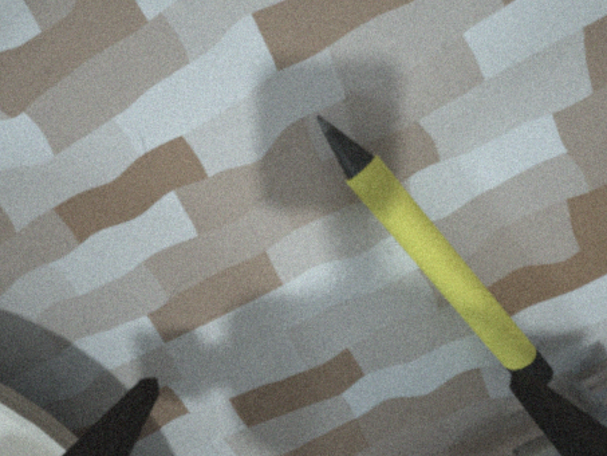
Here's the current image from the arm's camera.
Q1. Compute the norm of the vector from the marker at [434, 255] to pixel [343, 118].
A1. About 50 mm.

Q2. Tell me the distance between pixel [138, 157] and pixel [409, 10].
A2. About 92 mm.

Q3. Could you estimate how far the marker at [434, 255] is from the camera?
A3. About 113 mm.

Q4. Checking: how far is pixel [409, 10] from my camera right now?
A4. About 111 mm.

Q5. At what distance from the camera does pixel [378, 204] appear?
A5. About 111 mm.

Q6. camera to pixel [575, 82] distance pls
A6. About 114 mm.

